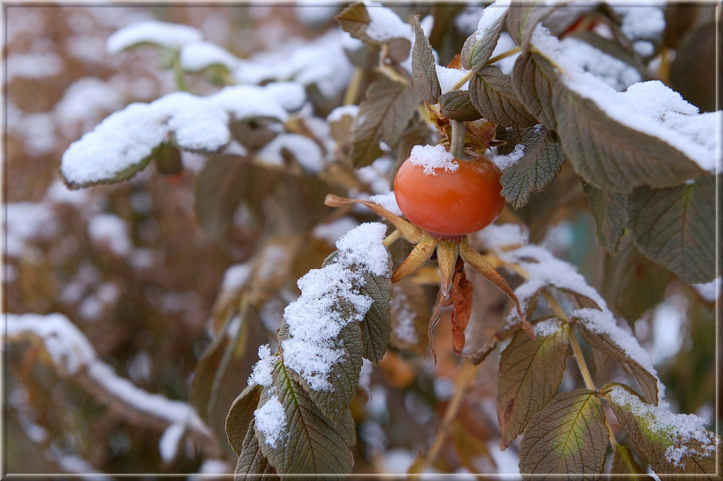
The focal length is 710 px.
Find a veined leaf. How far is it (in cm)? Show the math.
Location: (529, 376)
Edges: (500, 445), (555, 319)
Size in the image = √((555 - 500)² + (445 - 319)²) = 137 px
Physical size ≈ 3.2 cm
Distance from the camera = focal length · physical size / size in the image = 710 · 3.2 / 137 = 16.6 cm
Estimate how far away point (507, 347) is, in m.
0.169
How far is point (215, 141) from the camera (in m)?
0.192
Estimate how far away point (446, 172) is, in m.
0.150
